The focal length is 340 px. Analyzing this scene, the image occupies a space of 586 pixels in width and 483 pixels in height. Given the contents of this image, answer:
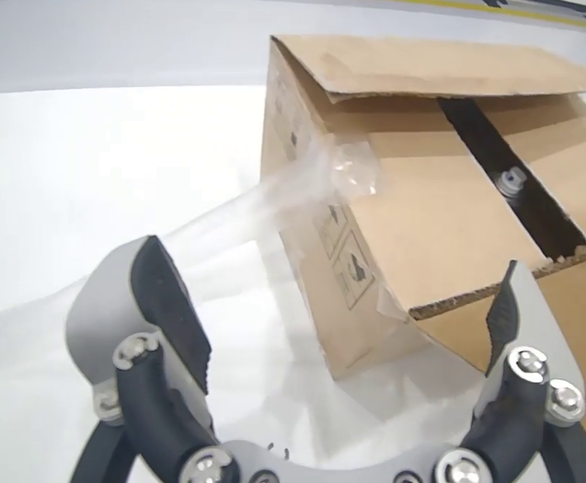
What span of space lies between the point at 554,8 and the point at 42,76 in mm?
3896

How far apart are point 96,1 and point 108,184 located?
6.099ft

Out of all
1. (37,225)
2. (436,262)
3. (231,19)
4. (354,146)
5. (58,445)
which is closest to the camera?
(436,262)

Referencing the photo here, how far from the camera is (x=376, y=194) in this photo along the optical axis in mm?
199

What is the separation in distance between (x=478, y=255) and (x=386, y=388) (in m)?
0.167

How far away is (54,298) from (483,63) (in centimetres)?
41.2

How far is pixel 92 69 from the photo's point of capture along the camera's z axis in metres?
1.443

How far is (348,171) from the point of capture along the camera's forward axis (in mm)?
199

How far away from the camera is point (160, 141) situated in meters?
0.410

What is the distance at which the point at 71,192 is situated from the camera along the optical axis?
1.182ft

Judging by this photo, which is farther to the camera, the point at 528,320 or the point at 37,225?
the point at 37,225

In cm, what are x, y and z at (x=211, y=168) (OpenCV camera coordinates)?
(-9.1, -8.3, 40.0)

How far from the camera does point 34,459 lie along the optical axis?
245 millimetres

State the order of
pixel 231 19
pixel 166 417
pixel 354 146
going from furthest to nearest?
pixel 231 19, pixel 354 146, pixel 166 417

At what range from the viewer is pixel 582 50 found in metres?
2.464

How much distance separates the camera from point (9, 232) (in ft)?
1.085

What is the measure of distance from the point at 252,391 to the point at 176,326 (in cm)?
20.8

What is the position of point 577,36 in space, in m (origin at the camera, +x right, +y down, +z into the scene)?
(2.465, -1.812, 2.606)

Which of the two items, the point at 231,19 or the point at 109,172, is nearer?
the point at 109,172

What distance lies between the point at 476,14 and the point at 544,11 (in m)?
0.986

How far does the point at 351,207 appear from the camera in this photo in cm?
19.2

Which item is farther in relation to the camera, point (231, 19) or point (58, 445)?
point (231, 19)

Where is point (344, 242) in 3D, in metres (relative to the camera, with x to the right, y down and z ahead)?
(0.031, 0.000, 0.207)
